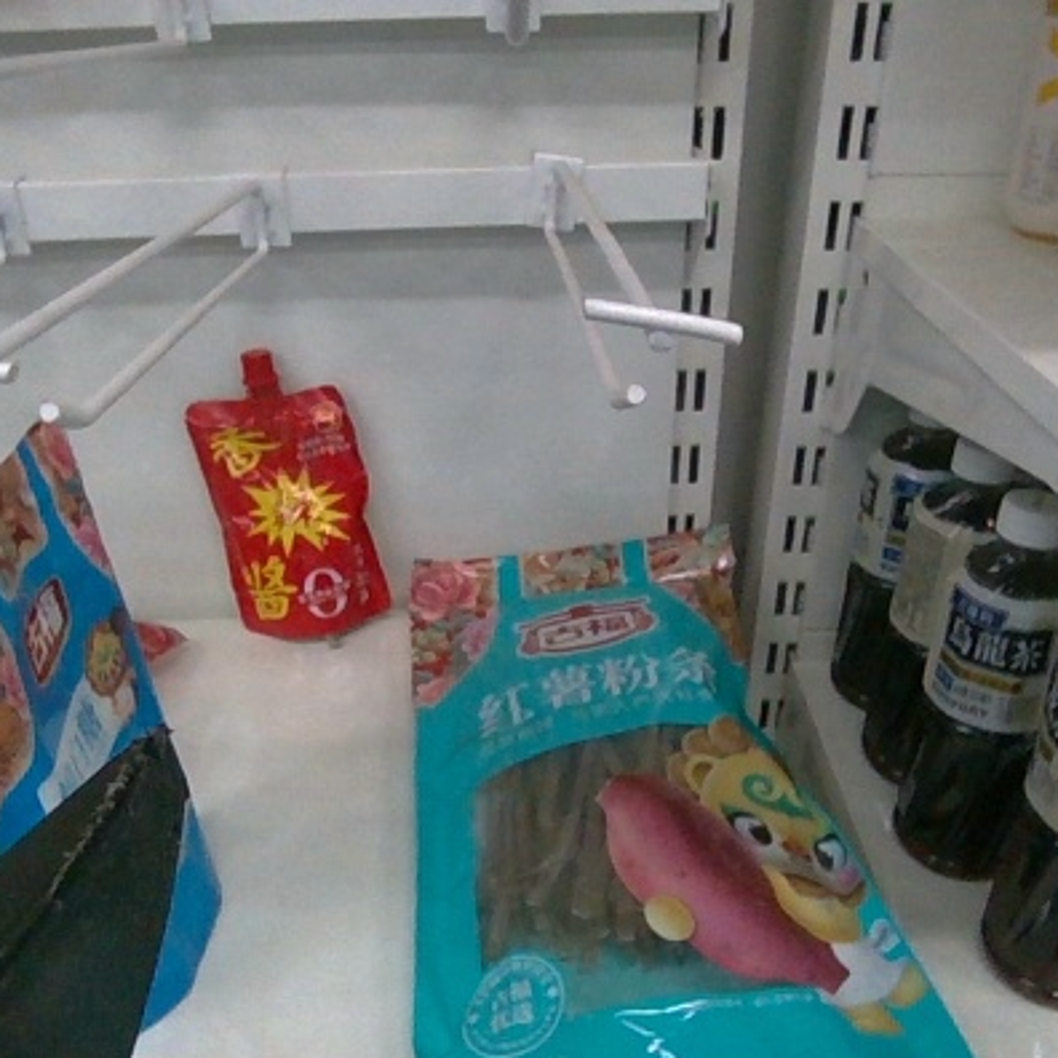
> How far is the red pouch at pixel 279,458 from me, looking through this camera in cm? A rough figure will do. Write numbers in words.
sixty-three centimetres
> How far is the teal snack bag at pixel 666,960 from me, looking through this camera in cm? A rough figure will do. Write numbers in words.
forty-one centimetres
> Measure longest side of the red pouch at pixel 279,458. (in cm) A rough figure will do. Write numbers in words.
eighteen centimetres
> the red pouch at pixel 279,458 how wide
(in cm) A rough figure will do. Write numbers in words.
nine centimetres
